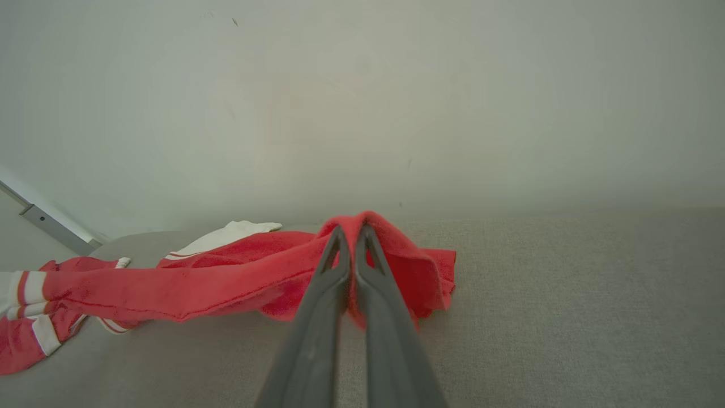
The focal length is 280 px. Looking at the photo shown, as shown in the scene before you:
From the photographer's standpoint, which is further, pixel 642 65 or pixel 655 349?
pixel 642 65

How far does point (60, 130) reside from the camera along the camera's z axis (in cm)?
54.6

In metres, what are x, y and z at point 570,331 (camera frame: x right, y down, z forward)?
(0.164, 0.102, 0.213)

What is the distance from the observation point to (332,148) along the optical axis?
0.446 metres

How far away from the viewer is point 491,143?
38.9cm

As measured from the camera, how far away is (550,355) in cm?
20.4

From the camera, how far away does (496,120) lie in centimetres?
36.4

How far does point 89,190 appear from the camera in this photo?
2.259ft

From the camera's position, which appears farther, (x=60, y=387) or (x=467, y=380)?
(x=60, y=387)

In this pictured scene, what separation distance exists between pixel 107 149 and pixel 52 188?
358 mm

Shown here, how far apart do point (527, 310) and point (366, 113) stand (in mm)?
301

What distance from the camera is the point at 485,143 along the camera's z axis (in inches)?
15.38

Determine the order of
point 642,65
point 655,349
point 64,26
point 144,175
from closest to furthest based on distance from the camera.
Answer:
point 655,349, point 642,65, point 64,26, point 144,175

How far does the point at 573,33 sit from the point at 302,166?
0.400m

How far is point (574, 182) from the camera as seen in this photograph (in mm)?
406

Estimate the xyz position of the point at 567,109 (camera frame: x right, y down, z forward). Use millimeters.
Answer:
(254, -114, 337)

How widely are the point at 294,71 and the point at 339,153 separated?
136 millimetres

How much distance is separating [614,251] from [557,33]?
0.229m

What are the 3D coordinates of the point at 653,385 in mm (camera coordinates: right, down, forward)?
(199, 125, 175)

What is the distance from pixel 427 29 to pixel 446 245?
24.1 centimetres

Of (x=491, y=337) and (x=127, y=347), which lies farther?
(x=127, y=347)

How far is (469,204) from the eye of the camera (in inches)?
18.70

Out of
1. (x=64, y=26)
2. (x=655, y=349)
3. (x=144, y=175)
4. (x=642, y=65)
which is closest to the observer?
(x=655, y=349)
